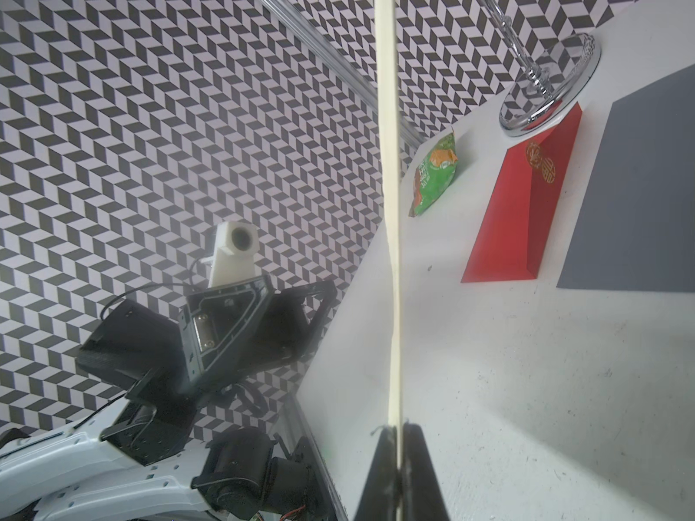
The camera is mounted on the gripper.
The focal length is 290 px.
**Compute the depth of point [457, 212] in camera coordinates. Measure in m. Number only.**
0.446

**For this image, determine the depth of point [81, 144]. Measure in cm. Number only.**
59.7

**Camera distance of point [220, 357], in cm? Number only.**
23.1

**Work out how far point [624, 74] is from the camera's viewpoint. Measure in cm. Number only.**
29.3

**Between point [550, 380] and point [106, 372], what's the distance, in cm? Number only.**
40.6

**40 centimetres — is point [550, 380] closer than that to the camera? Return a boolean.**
true

